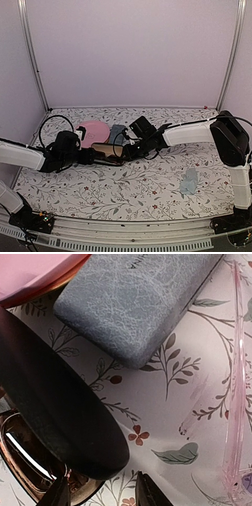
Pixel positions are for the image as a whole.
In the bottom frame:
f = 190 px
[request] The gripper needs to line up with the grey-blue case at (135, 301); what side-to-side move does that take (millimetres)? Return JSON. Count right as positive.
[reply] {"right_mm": 16}
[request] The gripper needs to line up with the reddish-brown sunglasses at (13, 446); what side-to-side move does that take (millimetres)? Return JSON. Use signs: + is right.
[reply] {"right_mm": -55}
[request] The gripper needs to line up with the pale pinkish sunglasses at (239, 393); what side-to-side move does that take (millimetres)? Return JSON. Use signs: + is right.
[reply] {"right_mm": 82}
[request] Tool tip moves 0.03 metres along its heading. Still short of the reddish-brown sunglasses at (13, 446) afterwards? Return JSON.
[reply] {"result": false}
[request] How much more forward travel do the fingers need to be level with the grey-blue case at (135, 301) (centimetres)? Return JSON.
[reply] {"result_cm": 3.5}
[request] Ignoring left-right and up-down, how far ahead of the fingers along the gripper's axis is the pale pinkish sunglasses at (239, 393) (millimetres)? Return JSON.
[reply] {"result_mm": 19}
